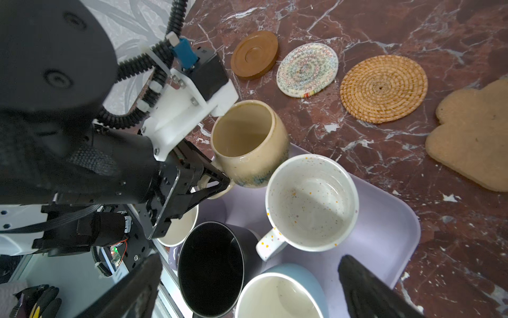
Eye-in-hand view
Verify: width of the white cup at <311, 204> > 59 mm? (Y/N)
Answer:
Y
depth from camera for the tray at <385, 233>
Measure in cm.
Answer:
22.2
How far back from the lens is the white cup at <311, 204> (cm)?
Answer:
26.1
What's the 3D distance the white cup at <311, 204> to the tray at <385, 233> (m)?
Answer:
0.091
